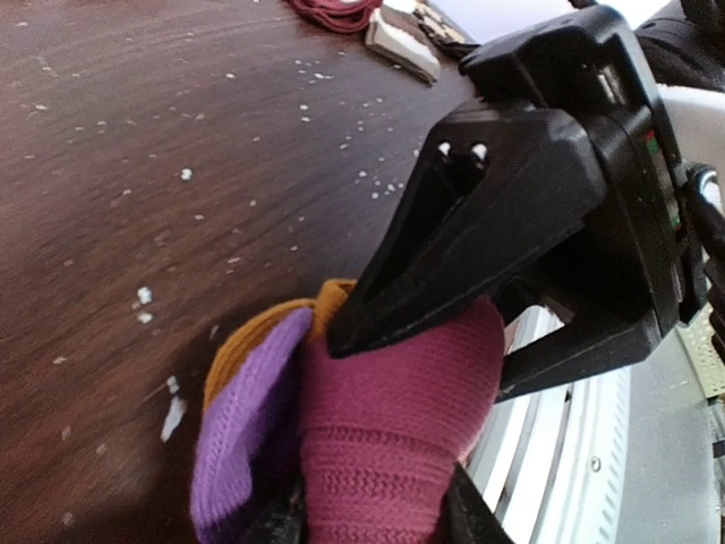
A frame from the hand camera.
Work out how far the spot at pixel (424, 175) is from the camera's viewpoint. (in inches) Maybe 4 in.
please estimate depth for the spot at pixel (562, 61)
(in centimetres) It's roughly 7 cm from the lens.
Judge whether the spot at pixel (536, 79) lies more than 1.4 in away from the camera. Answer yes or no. Yes.
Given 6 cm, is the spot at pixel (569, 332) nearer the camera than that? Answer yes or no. No.
